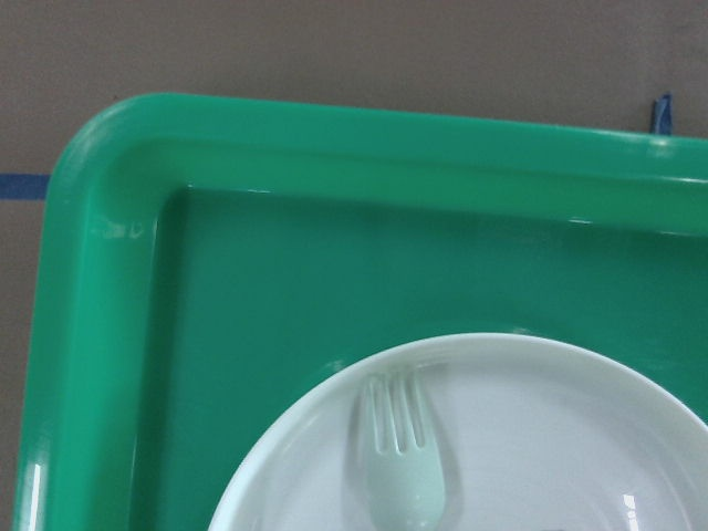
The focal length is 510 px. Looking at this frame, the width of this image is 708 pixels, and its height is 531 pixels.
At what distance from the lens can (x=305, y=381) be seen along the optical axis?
0.601 ft

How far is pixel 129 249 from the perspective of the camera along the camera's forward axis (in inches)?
6.82

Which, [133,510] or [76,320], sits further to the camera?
[133,510]

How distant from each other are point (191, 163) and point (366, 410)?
0.10 m

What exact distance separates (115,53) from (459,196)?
0.14 m

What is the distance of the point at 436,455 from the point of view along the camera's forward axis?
0.17 m

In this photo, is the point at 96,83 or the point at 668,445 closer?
the point at 668,445

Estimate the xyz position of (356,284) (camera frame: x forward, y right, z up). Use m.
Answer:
(0.183, 0.001, -0.006)

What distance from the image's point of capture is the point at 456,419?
0.17m

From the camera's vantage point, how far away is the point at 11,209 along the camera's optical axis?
0.628 feet

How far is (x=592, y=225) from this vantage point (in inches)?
7.08

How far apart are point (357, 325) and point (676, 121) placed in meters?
0.14

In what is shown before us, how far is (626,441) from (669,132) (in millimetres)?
109

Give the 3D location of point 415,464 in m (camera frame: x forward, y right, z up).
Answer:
(0.171, 0.020, -0.065)

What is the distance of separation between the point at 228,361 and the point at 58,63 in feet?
0.42

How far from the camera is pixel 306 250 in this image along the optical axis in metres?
0.18

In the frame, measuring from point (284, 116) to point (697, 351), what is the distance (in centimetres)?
16.1

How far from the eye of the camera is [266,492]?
0.561ft

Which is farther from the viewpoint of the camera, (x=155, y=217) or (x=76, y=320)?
(x=155, y=217)

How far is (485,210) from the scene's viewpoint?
17.9 centimetres

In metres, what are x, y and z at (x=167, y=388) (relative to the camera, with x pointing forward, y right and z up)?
(0.184, -0.067, -0.043)
